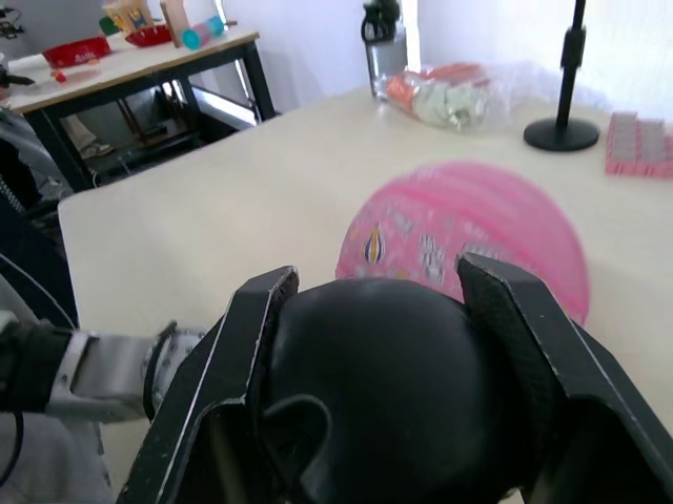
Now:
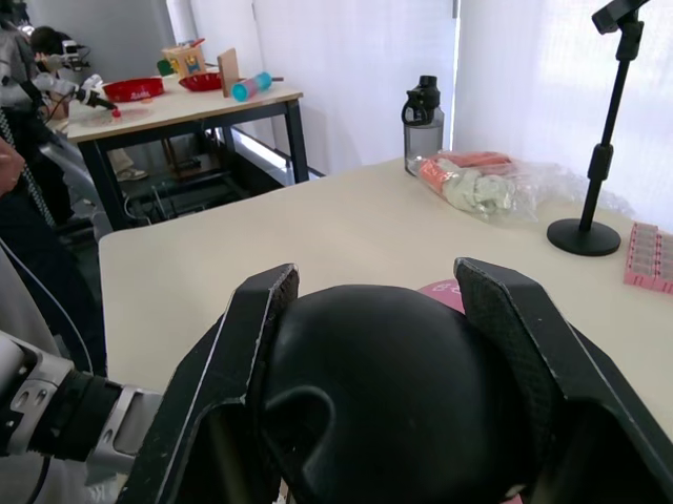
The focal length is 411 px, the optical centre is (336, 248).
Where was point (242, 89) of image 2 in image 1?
[193, 37]
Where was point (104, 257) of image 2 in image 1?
[65, 220]
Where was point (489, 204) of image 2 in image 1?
[462, 114]
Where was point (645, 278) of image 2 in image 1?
[626, 165]
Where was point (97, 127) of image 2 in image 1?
[42, 95]
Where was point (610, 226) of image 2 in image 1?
[587, 120]
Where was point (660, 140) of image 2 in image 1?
[636, 18]
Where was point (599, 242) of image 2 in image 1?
[578, 136]
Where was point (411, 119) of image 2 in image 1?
[372, 36]
